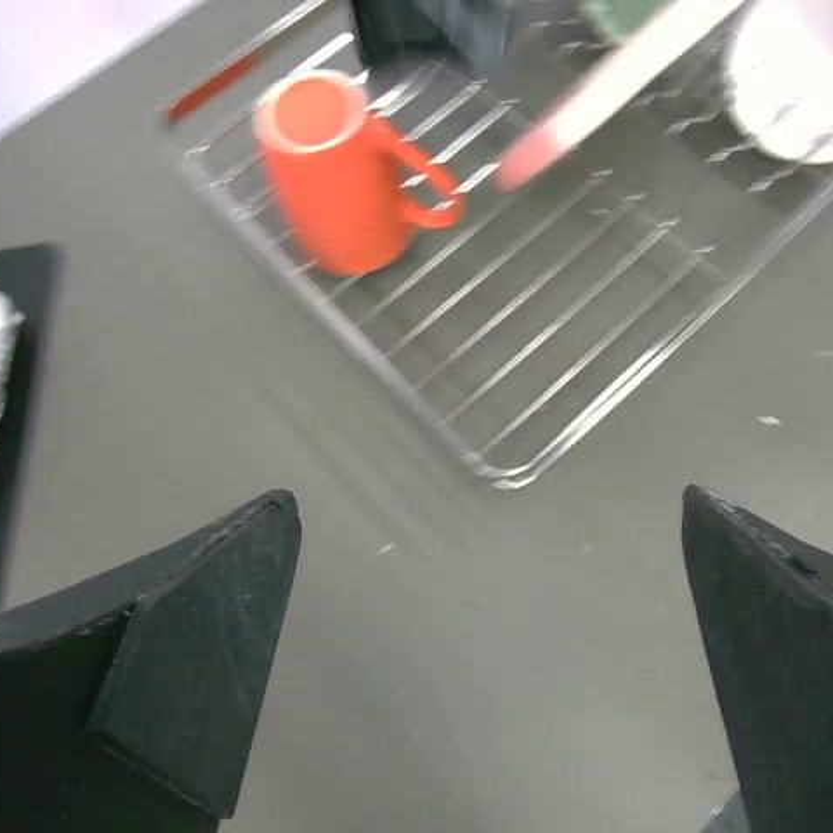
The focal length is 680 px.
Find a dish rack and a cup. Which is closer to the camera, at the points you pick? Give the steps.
Dish rack: at (518, 321), depth ≈ 45.5 cm
Cup: at (332, 155), depth ≈ 35.6 cm
Comparison: 35.6 < 45.5
Closer: cup
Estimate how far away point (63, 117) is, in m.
0.545
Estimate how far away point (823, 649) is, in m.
0.084
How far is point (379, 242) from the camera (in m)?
0.428
